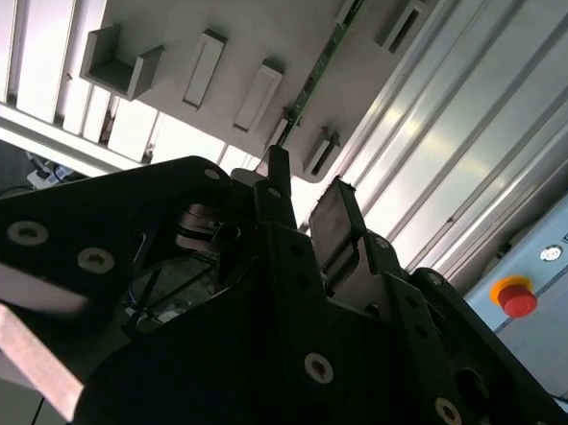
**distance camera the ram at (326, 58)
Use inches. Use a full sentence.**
The camera is separated from the ram at (326, 58) by 10.8 inches.

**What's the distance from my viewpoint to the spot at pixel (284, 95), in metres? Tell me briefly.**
The spot at pixel (284, 95) sits 0.295 metres from the camera.

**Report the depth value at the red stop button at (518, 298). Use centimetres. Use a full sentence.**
The red stop button at (518, 298) appears at a camera distance of 33.1 centimetres.

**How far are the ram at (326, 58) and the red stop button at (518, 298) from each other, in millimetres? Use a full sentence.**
As the crow flies, the ram at (326, 58) to the red stop button at (518, 298) is 261 millimetres.

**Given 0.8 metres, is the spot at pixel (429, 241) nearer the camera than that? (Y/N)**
Y.

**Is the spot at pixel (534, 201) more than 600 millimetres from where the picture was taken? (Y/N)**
N.

